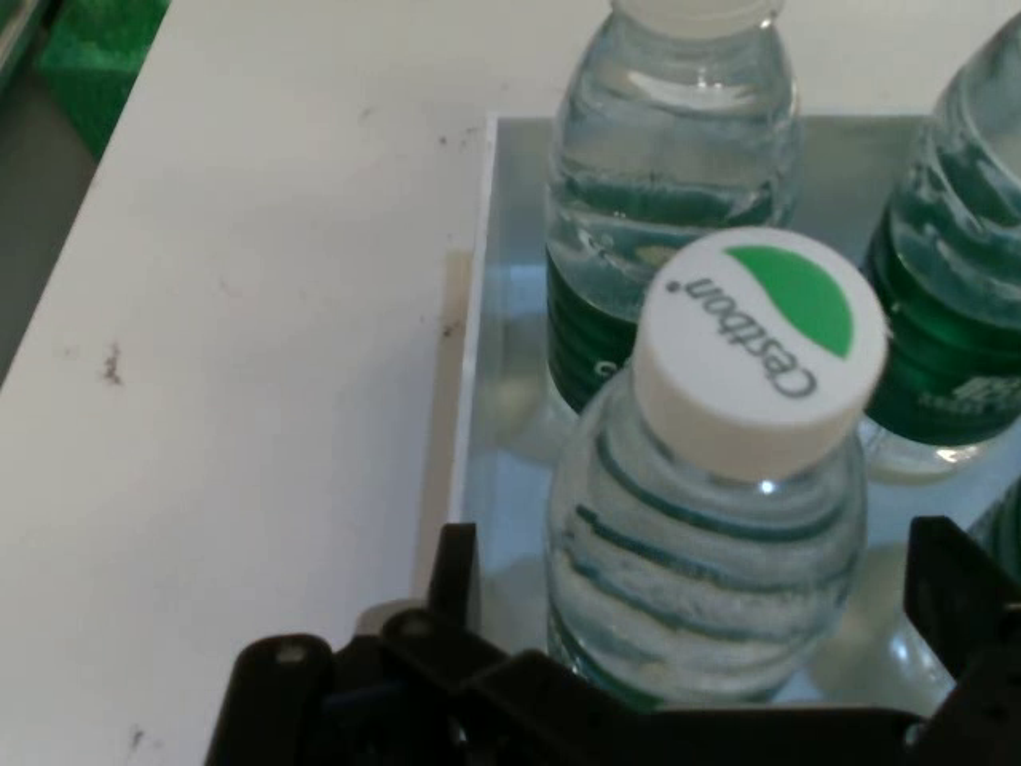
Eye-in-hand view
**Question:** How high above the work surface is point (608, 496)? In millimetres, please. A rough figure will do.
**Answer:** 151 mm

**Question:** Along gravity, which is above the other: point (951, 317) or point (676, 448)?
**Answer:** Point (676, 448)

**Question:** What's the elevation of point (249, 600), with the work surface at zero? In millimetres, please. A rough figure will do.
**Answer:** 0 mm

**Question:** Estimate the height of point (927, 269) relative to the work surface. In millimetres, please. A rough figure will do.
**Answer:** 102 mm

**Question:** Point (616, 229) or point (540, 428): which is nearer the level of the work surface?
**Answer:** Point (540, 428)

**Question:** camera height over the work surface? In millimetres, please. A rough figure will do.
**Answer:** 300 mm

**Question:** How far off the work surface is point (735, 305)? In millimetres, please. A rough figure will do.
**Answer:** 190 mm

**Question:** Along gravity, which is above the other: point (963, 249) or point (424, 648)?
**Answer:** Point (424, 648)

